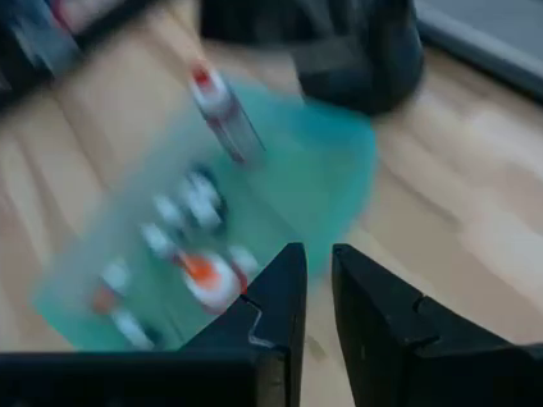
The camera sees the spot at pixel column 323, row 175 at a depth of 380 mm.
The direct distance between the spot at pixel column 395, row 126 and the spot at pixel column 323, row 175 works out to 82 mm.
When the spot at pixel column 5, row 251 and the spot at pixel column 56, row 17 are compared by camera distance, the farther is the spot at pixel column 56, row 17.
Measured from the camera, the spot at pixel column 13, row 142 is 544 mm away.
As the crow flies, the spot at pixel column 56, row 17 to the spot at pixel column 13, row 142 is 199 mm.
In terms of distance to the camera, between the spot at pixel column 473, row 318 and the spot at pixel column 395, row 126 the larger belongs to the spot at pixel column 395, row 126.
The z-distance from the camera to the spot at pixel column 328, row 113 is 410 mm.
